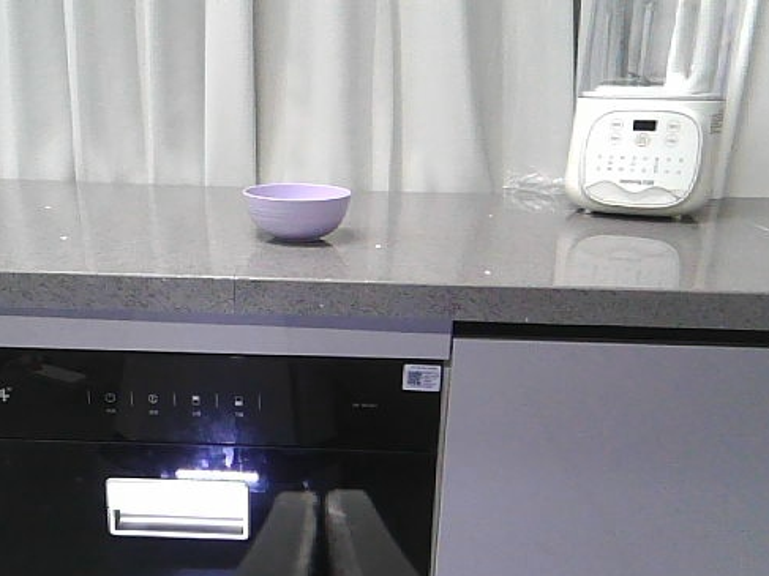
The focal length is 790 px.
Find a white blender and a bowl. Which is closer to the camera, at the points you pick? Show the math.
White blender: pixel (652, 56), depth ≈ 115.3 cm
Bowl: pixel (291, 212), depth ≈ 90.3 cm
Comparison: 90.3 < 115.3
Closer to the camera: bowl
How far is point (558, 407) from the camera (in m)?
0.83
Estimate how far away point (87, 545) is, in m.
0.93
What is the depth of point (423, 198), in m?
1.32
